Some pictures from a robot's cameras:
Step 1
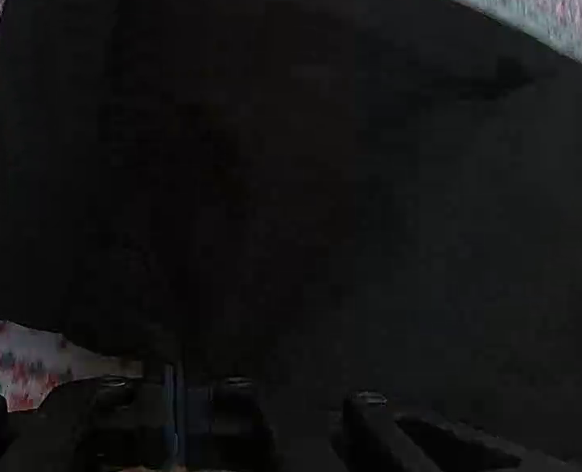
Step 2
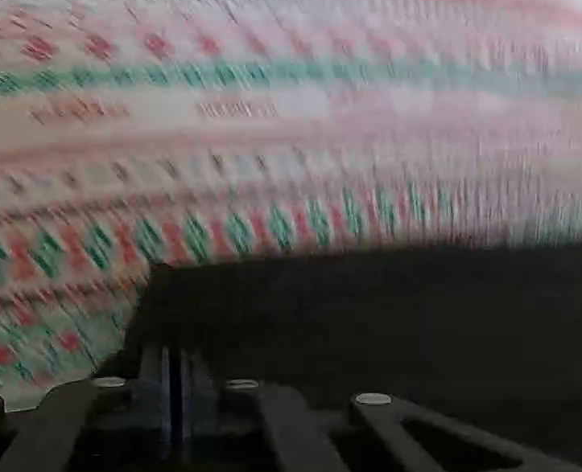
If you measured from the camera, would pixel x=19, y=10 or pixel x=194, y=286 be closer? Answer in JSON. {"estimate": "pixel x=194, y=286"}
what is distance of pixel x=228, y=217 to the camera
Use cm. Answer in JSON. {"estimate_cm": 18.5}
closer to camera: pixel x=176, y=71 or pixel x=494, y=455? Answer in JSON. {"estimate": "pixel x=494, y=455"}
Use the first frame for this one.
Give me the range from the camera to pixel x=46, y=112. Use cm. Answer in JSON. {"estimate_cm": 15.6}
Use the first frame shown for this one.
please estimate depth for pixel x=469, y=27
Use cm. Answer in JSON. {"estimate_cm": 23.0}
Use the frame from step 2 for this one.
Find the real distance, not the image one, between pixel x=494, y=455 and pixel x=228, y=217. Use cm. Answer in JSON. {"estimate_cm": 12.1}
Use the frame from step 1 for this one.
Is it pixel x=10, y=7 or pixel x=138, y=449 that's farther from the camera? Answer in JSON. {"estimate": "pixel x=10, y=7"}
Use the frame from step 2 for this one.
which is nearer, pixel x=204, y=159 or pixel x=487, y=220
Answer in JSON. {"estimate": "pixel x=204, y=159"}
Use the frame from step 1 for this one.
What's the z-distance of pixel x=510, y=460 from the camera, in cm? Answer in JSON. {"estimate_cm": 8.2}
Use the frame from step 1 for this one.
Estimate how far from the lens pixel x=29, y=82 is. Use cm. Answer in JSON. {"estimate_cm": 15.5}
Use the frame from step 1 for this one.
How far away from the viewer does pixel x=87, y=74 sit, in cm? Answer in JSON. {"estimate_cm": 16.4}
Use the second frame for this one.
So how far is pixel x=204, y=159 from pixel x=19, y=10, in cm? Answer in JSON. {"estimate_cm": 10.3}
